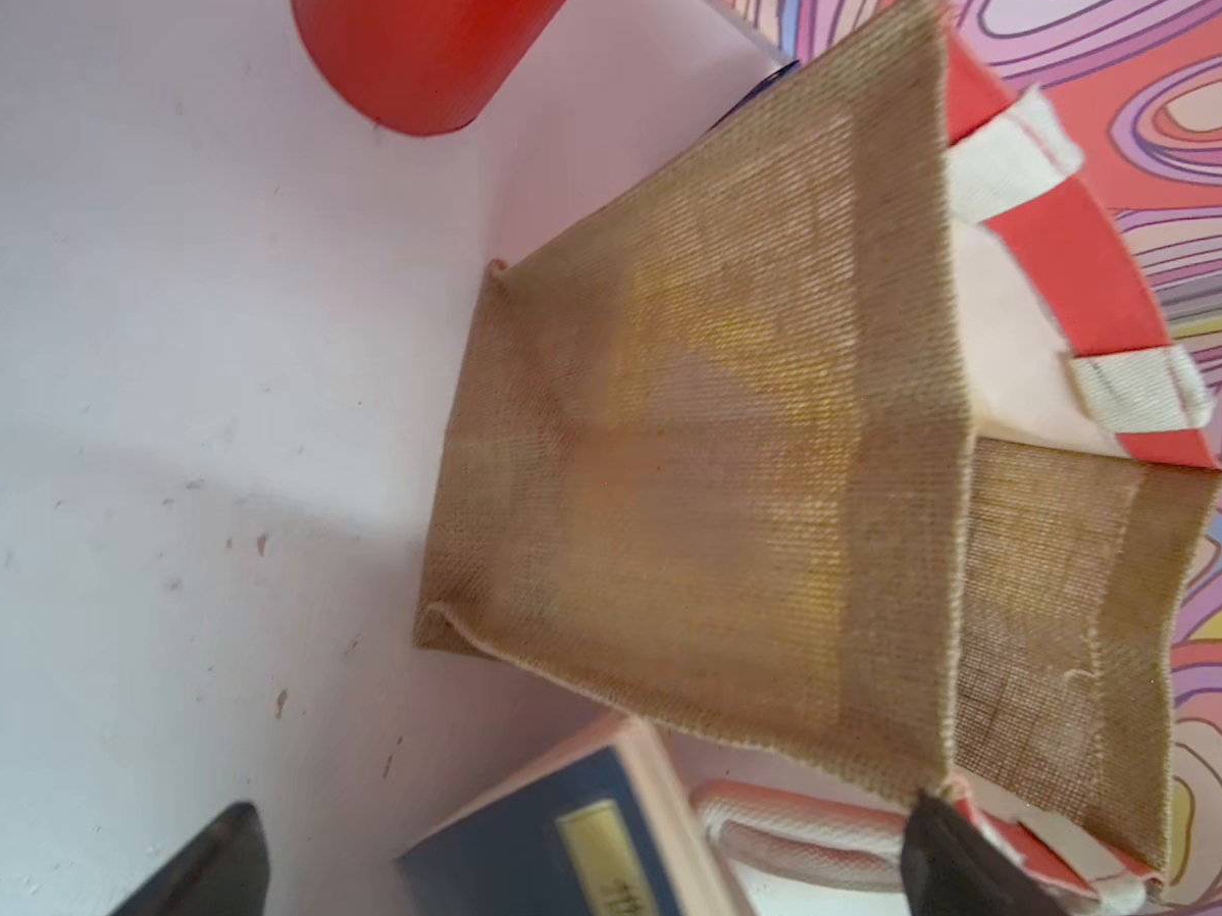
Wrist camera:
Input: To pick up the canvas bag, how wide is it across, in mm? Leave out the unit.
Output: 174
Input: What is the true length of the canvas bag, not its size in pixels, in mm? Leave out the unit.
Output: 335
